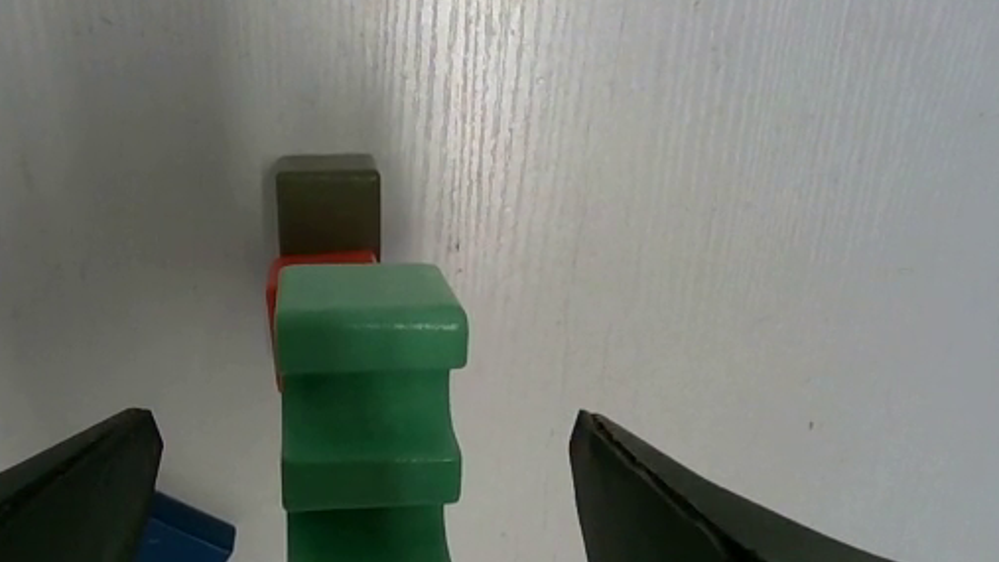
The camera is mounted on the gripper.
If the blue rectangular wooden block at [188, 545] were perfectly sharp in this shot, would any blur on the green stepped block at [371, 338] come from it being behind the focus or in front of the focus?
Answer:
in front of the focus
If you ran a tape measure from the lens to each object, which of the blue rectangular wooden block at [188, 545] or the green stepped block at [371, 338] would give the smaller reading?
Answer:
the green stepped block
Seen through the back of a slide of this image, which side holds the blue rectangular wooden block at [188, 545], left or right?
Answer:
right
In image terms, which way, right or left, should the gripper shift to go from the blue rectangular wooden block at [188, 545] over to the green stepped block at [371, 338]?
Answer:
right
